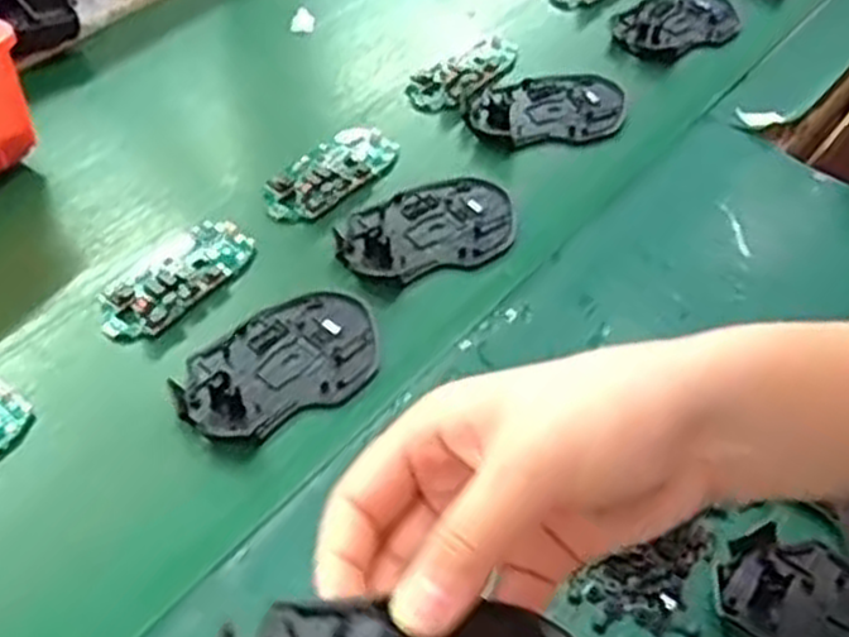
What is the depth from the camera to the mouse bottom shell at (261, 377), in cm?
51.9
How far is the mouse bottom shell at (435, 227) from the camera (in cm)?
59.6
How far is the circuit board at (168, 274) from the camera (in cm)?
56.0
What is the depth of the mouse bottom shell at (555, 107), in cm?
68.7
